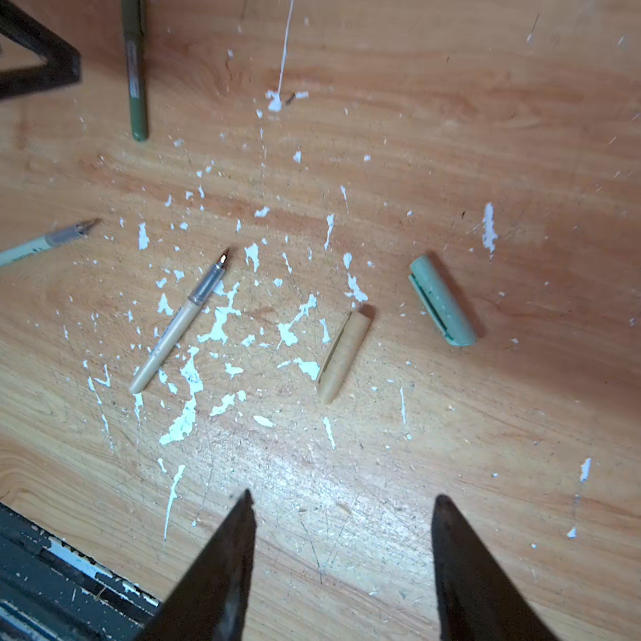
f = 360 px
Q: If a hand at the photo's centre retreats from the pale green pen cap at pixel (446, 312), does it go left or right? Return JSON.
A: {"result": "left"}
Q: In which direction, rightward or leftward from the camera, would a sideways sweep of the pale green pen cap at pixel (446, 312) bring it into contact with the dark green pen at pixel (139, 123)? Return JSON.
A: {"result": "leftward"}
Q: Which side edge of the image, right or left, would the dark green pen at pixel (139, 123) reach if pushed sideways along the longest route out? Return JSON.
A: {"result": "right"}
